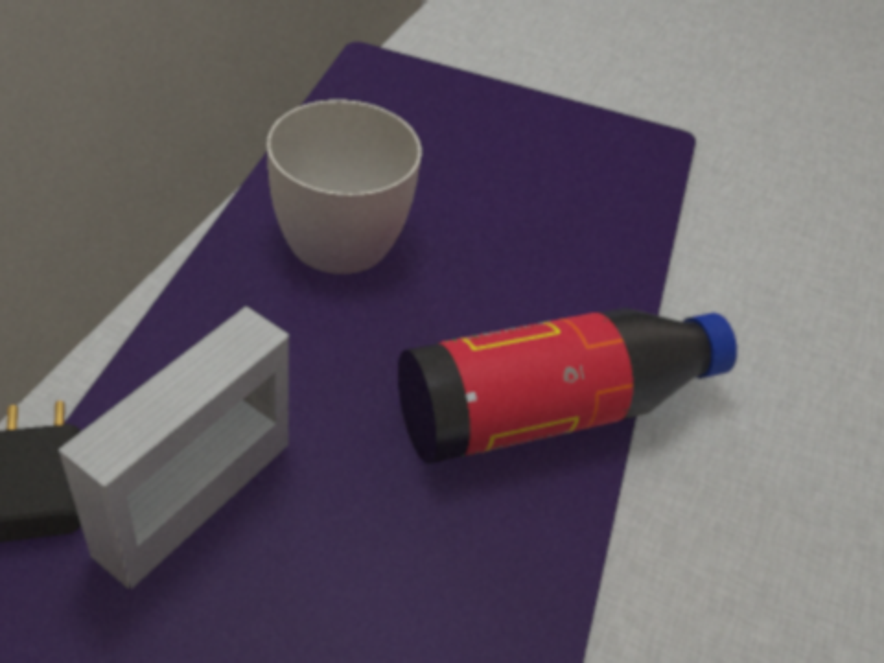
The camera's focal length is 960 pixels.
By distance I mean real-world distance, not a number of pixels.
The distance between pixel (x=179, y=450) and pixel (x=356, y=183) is 22.6cm.
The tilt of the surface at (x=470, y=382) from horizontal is 23°.
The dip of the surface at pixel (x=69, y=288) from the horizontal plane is 90°.
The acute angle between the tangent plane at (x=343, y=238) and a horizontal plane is 83°.
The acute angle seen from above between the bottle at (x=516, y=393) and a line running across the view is 20°.
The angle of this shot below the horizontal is 47°.
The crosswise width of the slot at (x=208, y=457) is 3.4cm.
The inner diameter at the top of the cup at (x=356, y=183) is 7.3cm.
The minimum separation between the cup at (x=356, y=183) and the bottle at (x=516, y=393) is 7.5cm.
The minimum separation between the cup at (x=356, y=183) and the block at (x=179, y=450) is 9.0cm.
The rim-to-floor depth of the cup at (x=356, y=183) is 5.9cm.
